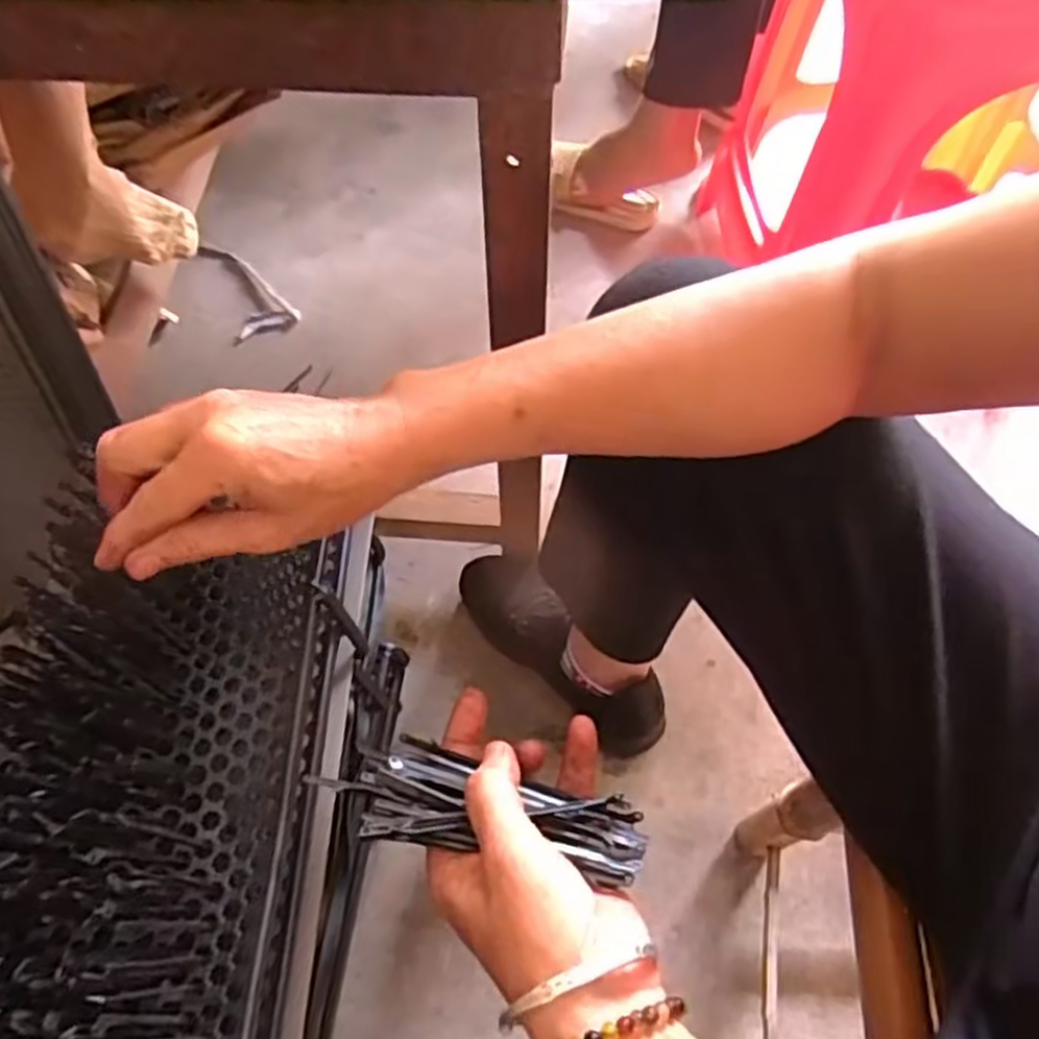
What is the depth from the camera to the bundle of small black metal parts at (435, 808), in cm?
33.4
